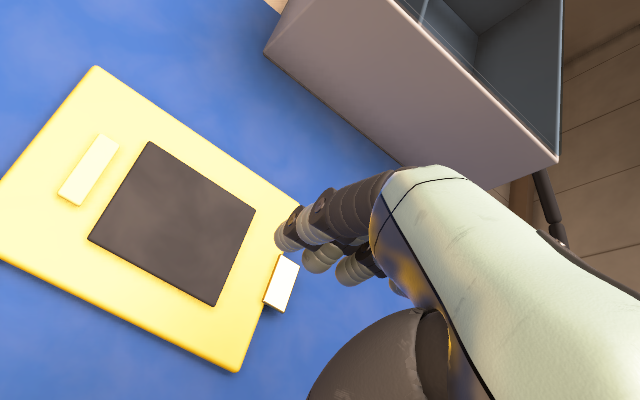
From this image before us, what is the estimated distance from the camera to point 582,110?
201.1 cm

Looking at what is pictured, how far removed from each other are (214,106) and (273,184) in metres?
0.076

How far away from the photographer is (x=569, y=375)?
0.072 metres

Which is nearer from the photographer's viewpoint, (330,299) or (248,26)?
(330,299)

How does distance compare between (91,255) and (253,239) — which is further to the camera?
(253,239)

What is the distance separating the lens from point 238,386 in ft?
1.111

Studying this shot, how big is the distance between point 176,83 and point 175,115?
0.027m

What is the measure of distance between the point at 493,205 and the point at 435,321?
1.33 inches

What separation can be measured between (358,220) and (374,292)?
0.287m

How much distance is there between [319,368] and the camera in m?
0.380

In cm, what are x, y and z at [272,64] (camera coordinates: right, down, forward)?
(-4.2, -11.9, 45.0)

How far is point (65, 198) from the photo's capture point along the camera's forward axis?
30.0cm

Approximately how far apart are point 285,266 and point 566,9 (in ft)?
6.981

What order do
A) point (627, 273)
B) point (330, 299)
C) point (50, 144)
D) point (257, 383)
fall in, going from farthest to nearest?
point (627, 273)
point (330, 299)
point (257, 383)
point (50, 144)

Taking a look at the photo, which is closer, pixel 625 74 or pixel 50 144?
pixel 50 144

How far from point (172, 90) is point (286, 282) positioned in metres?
0.165

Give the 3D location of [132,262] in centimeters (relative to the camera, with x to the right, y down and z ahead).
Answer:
(-11.4, 3.8, 31.2)

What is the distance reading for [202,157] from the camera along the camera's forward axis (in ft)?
1.207

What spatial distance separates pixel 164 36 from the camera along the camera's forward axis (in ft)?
1.282

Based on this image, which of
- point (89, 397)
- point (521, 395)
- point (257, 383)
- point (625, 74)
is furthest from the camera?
point (625, 74)

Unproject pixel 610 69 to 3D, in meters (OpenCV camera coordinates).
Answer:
(1.139, -0.512, 2.014)

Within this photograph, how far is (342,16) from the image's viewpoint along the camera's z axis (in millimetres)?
391

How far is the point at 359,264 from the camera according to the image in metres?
0.222
